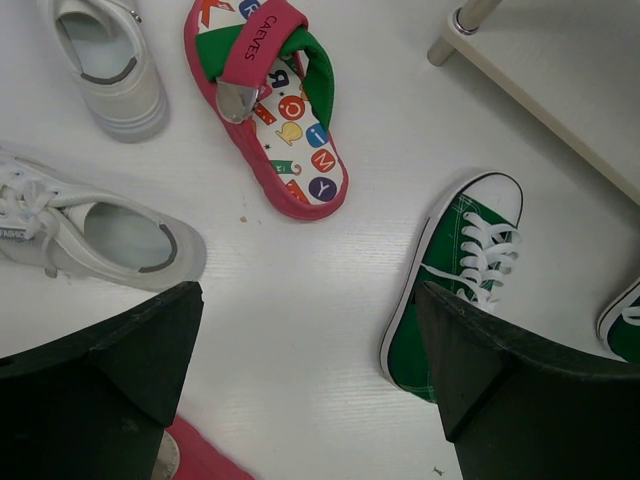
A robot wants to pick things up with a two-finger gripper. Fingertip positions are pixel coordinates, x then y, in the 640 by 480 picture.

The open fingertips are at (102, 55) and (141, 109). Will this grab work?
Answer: Yes

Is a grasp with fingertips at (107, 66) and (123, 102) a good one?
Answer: Yes

